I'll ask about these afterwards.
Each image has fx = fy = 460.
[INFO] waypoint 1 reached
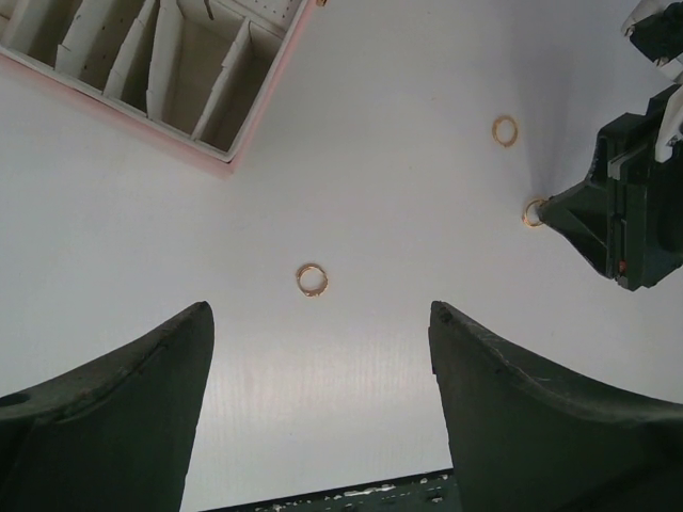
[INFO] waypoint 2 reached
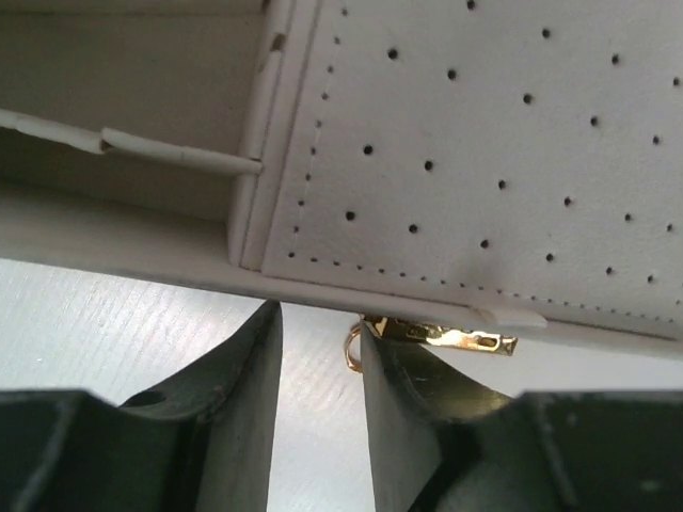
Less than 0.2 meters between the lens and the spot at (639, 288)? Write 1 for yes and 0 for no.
1
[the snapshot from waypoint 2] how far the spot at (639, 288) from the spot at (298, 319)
0.109 meters.
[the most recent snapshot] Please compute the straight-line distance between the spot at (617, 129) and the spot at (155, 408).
0.099 meters.
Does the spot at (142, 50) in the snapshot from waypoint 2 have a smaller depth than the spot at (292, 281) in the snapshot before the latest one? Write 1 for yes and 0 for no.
1
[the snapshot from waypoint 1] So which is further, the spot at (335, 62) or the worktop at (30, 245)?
The spot at (335, 62).
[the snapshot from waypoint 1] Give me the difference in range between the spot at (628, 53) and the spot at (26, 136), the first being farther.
0.115 meters.
